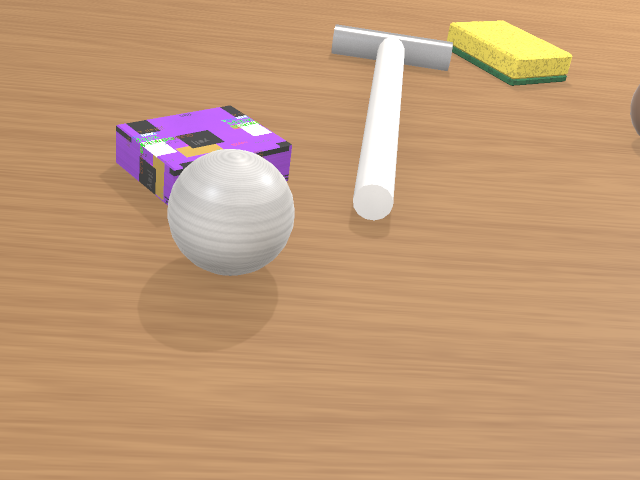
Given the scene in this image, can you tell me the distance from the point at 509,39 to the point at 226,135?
38.9 centimetres

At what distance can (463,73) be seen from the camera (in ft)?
2.66

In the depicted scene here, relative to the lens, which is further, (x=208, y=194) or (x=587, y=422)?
(x=208, y=194)

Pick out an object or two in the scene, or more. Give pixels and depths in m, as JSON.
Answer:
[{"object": "ball", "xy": [231, 212], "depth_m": 0.424}, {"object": "hammer", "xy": [384, 106], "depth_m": 0.641}]

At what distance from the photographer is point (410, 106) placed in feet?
2.36

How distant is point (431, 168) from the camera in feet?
2.02

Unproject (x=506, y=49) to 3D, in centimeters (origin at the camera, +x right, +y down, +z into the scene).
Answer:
(17.3, -17.7, 80.2)

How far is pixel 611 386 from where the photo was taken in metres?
0.42

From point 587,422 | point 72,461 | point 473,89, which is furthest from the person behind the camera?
point 473,89

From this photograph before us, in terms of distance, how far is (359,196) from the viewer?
1.739 ft

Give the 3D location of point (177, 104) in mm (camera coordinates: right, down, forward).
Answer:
(-109, -104, 662)

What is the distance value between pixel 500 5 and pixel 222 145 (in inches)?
24.75

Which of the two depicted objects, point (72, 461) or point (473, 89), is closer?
point (72, 461)

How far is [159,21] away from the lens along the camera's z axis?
0.83 meters

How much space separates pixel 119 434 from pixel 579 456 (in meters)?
0.20

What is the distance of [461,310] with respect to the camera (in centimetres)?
46.4

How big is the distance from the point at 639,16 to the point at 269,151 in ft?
2.42

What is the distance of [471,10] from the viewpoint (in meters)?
1.02
